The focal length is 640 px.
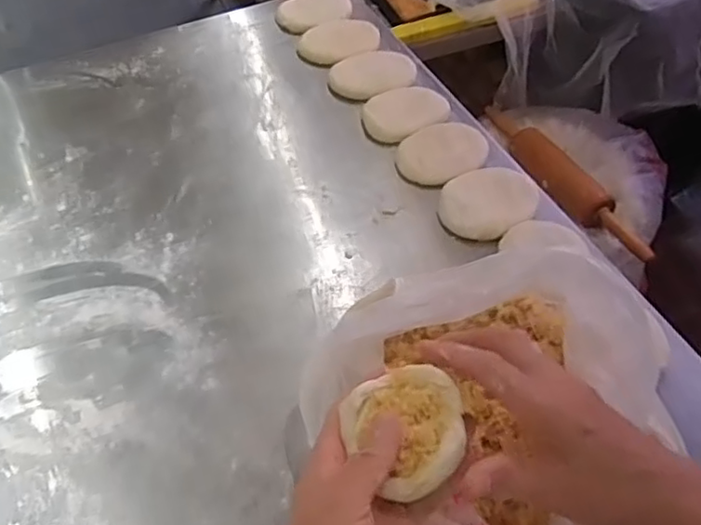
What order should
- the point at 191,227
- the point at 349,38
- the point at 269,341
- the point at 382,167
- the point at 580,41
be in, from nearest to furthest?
the point at 269,341 → the point at 191,227 → the point at 382,167 → the point at 349,38 → the point at 580,41

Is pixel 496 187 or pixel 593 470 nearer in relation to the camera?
pixel 593 470

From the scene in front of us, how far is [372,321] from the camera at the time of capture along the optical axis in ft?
1.60

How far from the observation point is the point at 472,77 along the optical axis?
1.36m

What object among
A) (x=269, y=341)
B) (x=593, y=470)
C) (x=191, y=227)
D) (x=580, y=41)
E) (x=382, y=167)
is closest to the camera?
(x=593, y=470)

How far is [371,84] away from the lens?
2.515 feet

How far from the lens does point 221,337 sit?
0.58 meters

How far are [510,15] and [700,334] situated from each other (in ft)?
1.92

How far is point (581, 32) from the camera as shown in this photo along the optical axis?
947 mm

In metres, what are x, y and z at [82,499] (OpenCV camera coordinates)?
(-0.202, 0.175, 0.503)

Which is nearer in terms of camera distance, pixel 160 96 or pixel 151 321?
pixel 151 321

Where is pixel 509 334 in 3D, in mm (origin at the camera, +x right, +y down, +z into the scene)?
(99, 43, 412)

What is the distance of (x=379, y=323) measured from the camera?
0.48 meters

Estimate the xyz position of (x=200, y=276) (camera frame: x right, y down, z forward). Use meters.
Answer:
(-0.144, 0.011, 0.614)

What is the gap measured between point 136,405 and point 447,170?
381mm

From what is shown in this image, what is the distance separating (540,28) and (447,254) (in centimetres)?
50.2

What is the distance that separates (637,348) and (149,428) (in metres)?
0.38

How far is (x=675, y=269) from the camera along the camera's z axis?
1.03 metres

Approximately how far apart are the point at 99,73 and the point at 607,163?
0.70 metres

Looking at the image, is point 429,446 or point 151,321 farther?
point 151,321

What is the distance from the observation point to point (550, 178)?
2.858ft

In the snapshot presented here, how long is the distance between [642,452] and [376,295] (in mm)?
216

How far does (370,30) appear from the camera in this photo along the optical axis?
31.96 inches
